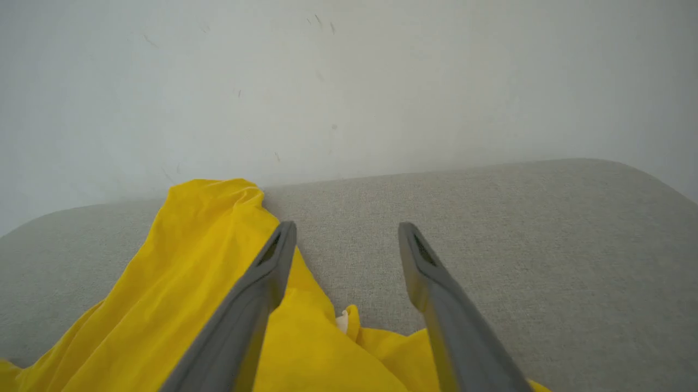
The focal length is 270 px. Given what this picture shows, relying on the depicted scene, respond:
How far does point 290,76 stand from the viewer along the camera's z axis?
1.411 ft

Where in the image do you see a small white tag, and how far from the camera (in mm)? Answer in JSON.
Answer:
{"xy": [342, 322], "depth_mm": 186}

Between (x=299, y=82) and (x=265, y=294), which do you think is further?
(x=299, y=82)

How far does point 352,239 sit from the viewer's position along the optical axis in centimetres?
27.7

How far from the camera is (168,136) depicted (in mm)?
521

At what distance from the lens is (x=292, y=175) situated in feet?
1.795

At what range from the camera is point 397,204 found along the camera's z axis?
32.1 centimetres

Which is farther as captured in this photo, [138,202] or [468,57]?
[138,202]

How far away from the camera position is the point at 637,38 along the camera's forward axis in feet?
1.145

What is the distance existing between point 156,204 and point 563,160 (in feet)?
2.028

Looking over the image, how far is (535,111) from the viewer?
0.426 metres

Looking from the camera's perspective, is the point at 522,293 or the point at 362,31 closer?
the point at 522,293

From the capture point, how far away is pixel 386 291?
0.221m

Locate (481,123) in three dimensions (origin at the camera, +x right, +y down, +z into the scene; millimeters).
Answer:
(226, -120, 446)

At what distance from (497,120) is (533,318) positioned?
351 millimetres

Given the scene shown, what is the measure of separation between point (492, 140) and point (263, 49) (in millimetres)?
403

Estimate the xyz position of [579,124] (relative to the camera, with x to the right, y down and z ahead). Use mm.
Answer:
(385, -117, 431)

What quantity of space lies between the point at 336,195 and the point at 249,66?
0.257m
